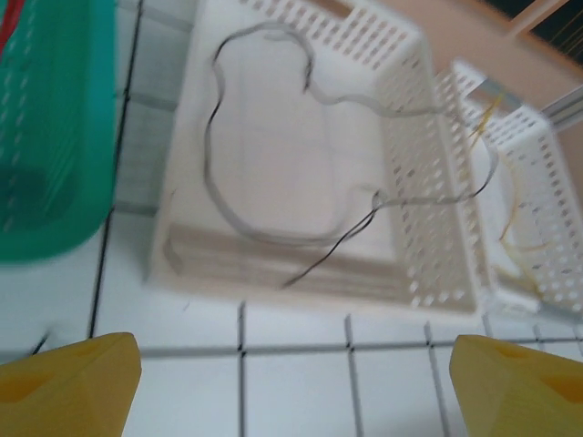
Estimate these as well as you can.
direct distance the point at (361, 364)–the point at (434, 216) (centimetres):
15.3
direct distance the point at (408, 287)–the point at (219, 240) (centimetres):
19.0
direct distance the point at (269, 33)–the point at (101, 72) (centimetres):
27.1
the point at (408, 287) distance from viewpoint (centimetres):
35.0
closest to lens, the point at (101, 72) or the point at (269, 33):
point at (101, 72)
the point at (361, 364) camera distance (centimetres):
30.8
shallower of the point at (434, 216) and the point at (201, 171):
point at (201, 171)
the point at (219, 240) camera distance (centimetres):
28.3
